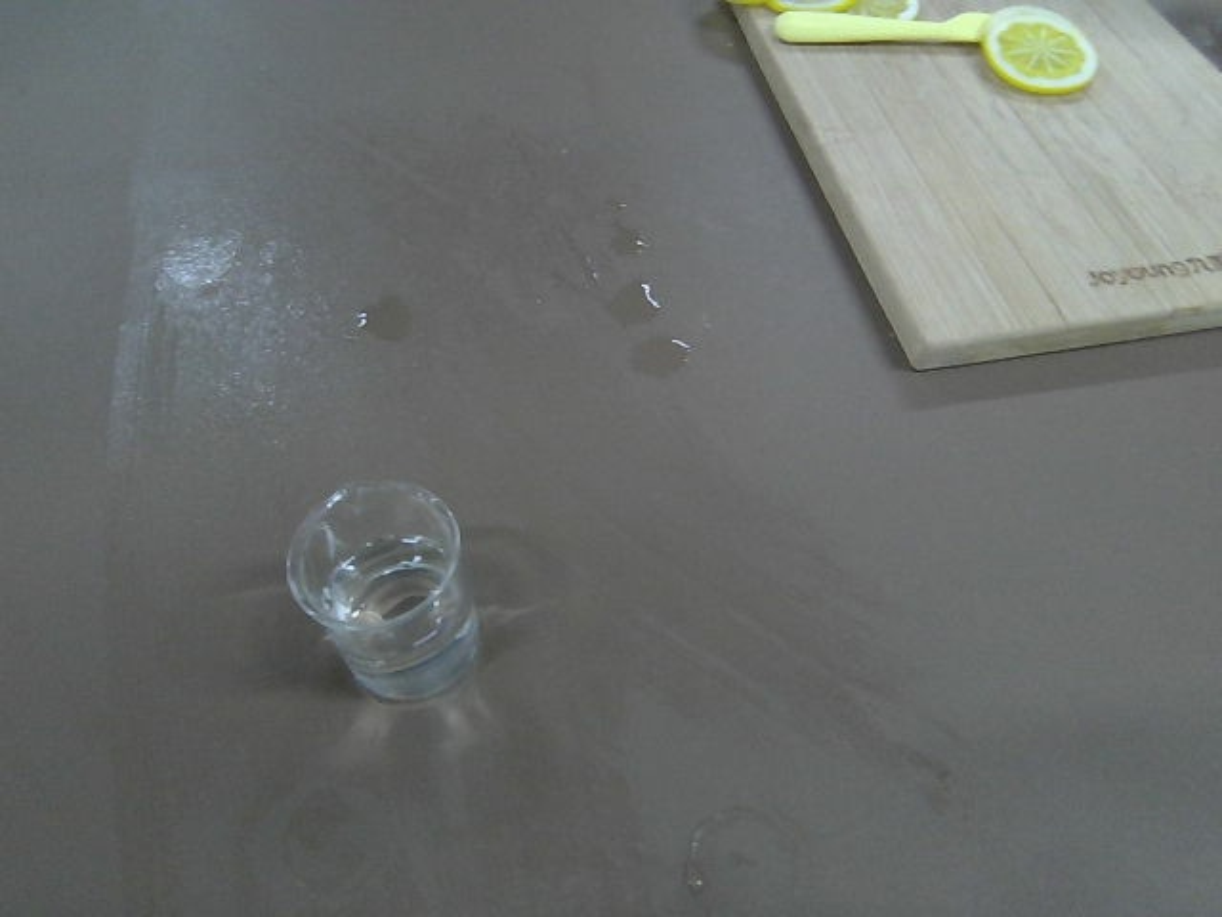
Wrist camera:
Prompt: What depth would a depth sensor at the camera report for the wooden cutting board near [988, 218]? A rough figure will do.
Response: Roughly 41 centimetres from the viewpoint.

